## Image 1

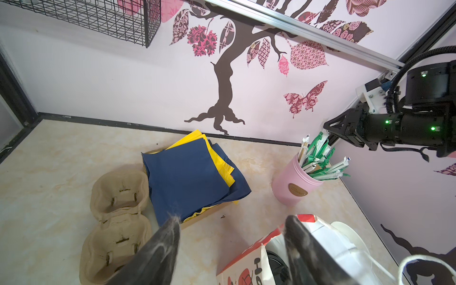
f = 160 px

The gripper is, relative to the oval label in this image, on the left.
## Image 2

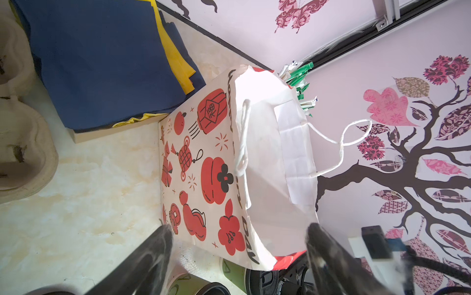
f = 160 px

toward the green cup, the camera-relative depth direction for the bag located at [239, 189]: farther
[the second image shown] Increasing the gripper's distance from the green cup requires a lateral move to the right.
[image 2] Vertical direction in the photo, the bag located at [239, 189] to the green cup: down.
